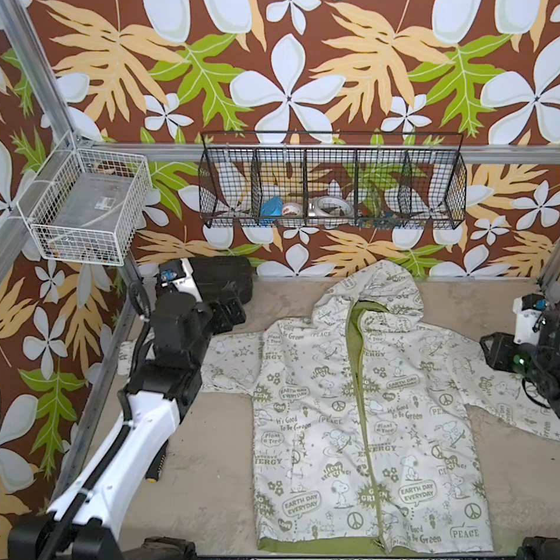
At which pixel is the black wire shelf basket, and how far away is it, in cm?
(270, 178), 97.7 cm
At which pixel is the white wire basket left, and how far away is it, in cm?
(90, 207), 87.3 cm
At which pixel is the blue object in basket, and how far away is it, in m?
(274, 207), 0.944 m
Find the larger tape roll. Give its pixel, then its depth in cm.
(342, 207), 99.3 cm
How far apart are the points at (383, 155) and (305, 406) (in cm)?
58.0
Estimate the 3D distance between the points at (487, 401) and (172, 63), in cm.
96.1
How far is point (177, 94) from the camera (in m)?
0.870
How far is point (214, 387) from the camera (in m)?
0.991
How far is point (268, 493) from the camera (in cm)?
84.1
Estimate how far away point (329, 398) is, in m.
0.991
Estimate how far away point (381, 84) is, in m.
0.853
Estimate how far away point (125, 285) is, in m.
1.230
